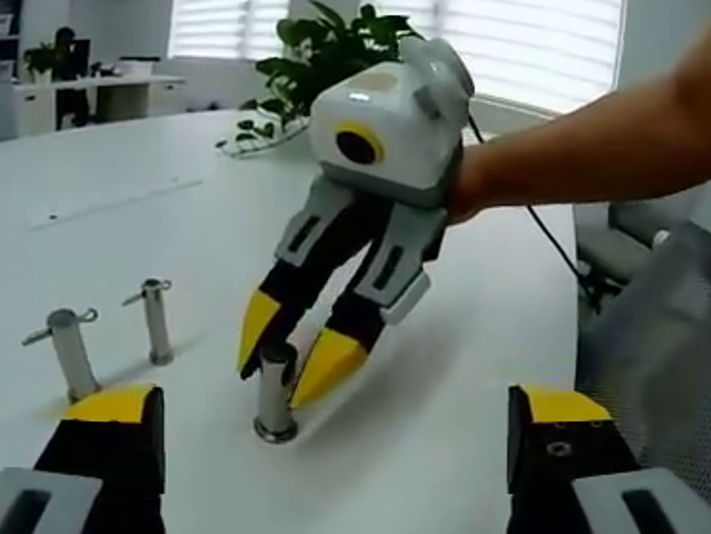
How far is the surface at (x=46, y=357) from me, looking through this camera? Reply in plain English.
22.6 cm, roughly.
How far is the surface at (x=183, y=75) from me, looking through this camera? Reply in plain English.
348.6 cm, roughly.
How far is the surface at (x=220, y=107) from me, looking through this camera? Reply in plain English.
335.4 cm, roughly.
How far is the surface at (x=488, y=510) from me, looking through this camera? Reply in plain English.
19.4 cm, roughly.
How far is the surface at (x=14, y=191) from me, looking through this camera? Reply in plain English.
45.2 cm, roughly.
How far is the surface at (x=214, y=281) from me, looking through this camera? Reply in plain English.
36.5 cm, roughly.
